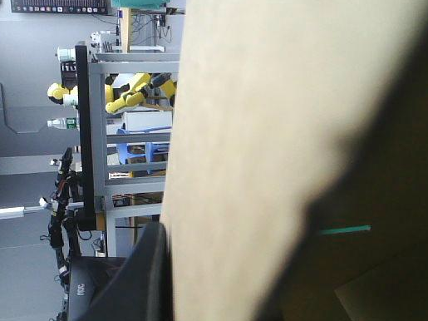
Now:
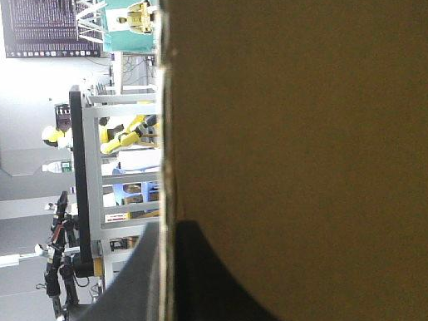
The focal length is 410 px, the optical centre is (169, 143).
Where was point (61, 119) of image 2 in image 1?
[67, 77]
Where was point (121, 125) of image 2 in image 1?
[127, 85]
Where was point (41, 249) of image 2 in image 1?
[46, 202]
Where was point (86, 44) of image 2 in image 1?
[93, 0]
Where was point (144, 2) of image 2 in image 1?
out of view
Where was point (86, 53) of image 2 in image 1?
[93, 10]
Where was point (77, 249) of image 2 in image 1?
[81, 204]
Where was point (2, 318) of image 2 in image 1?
[7, 268]
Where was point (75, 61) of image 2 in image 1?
[82, 18]
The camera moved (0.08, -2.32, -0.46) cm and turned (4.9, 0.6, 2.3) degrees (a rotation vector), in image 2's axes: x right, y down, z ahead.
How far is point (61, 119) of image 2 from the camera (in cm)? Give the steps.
Same point in image 1: (67, 77)
Lens distortion: small
Without the rotation = (67, 77) rotated by (-4.9, -0.6, -2.3) degrees = (62, 117)
Parallax in y = 117 - 119 = -2 px, too small to triangulate
Depth ≈ 365.7 cm
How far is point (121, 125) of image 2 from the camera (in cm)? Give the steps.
Same point in image 1: (127, 85)
Lens distortion: small
Without the rotation = (127, 85) rotated by (-4.9, -0.6, -2.3) degrees = (121, 122)
Parallax in y = 122 - 125 = -3 px, too small to triangulate
Depth ≈ 354.2 cm
